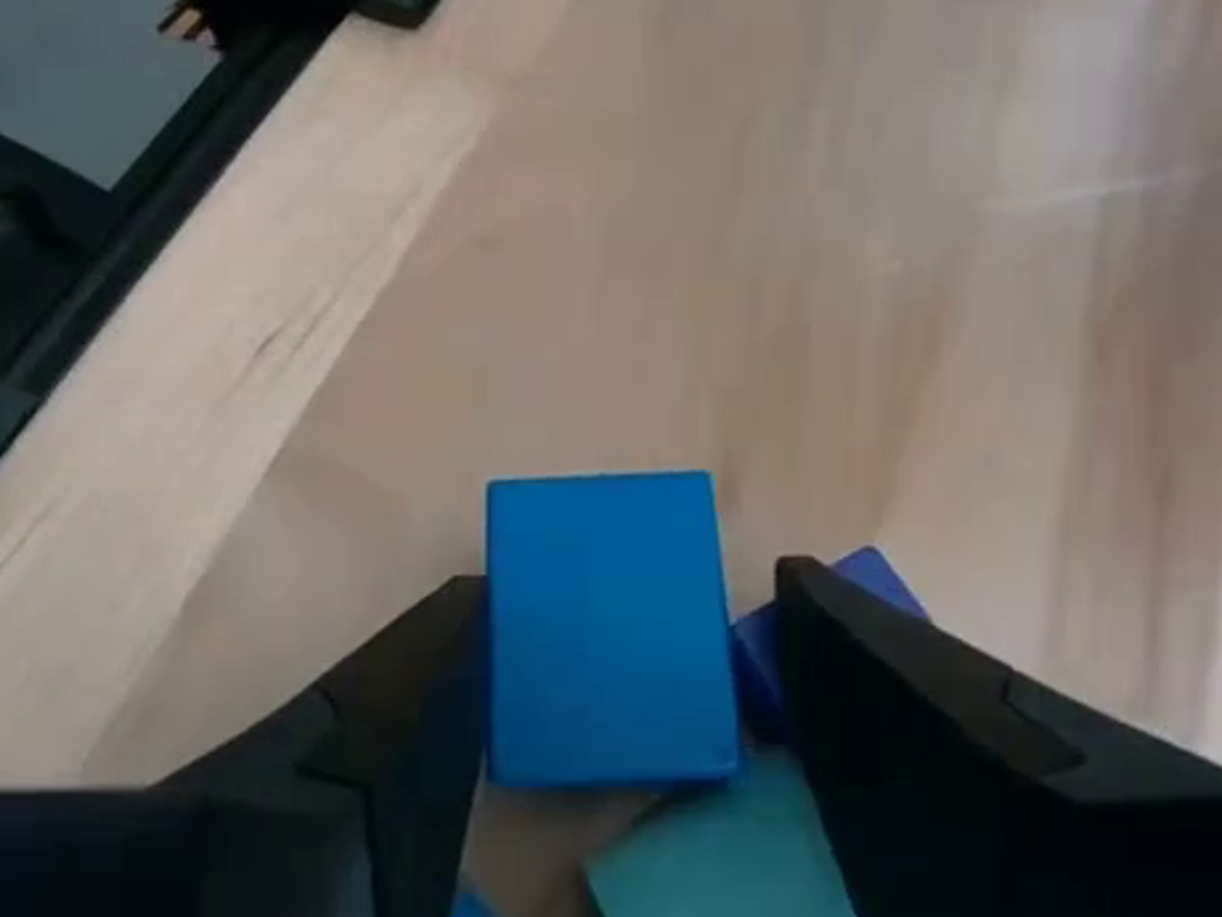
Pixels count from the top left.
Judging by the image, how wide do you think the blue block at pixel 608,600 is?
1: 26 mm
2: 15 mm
1
